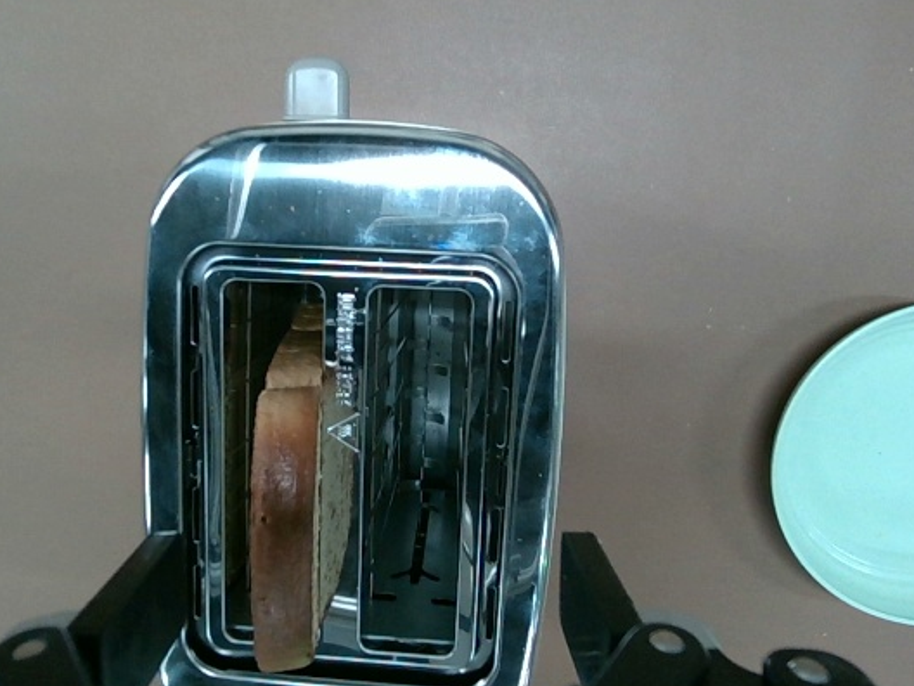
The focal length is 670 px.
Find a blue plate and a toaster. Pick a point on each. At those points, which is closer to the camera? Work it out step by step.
Blue plate: pixel (869, 440), depth ≈ 40.5 cm
Toaster: pixel (419, 236), depth ≈ 22.7 cm
Depths: 22.7 < 40.5
Closer to the camera: toaster
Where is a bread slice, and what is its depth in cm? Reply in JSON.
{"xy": [300, 498], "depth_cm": 20.6}
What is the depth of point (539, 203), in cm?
22.6
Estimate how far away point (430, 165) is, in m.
0.224
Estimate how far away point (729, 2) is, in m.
0.380
